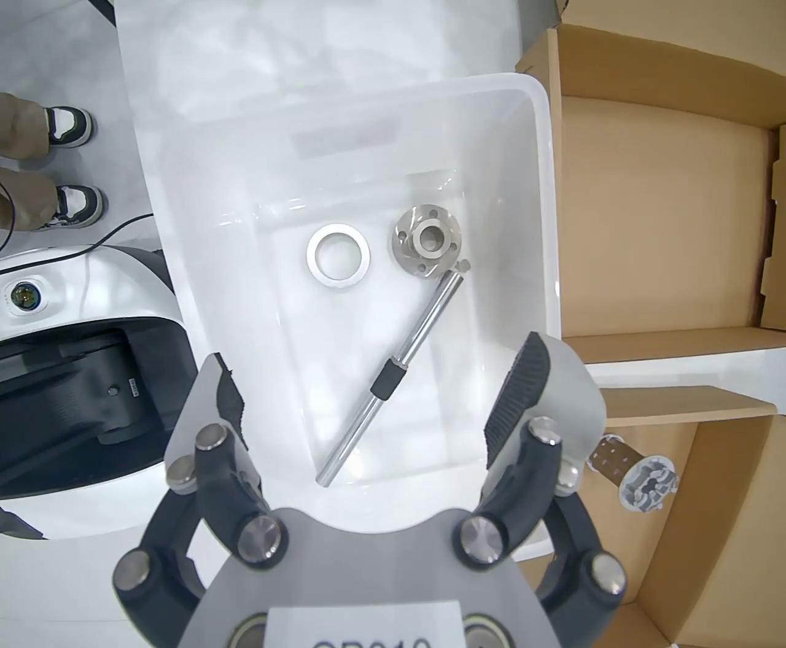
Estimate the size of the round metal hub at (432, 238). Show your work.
Real size ~ 5.9 cm
Opposite edges: (392, 248), (461, 231)
Apparent size = sqrt((461 - 392)**2 + (248 - 231)**2) = 71 px
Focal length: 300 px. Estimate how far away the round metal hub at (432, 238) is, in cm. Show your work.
Depth = focal length * real size / apparent size = 300 * 5.9 / 71 = 24.9 cm
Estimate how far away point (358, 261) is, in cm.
25.0
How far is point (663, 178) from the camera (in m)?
0.253
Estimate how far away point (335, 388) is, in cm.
27.2
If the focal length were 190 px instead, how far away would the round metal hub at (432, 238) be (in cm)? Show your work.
Depth = focal length * real size / apparent size = 190 * 5.9 / 71 = 15.8 cm
